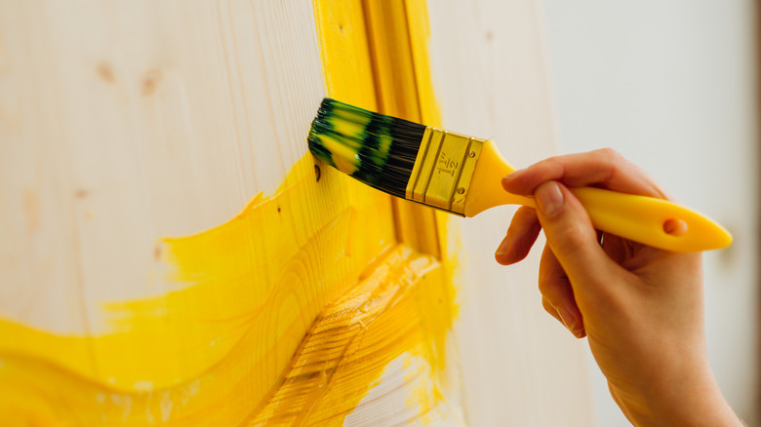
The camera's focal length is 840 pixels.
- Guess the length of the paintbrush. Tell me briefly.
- Roughly 207 millimetres at its longest.
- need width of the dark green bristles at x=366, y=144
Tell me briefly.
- Best guess: 33 millimetres.
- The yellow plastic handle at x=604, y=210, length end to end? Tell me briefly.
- close to 117 millimetres
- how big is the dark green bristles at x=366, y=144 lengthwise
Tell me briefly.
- About 53 millimetres, I think.
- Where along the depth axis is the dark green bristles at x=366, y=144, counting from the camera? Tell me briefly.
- 408 millimetres, roughly.
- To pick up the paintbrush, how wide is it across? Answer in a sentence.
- I'd say 36 millimetres.
